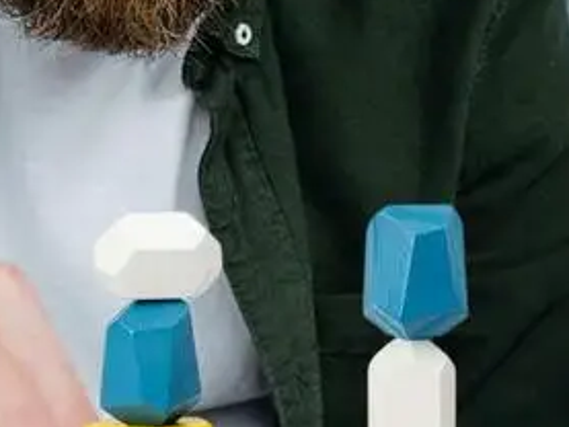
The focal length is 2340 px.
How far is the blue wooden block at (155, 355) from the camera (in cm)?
66.7
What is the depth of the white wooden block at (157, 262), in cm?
65.8
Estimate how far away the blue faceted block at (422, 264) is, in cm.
65.1
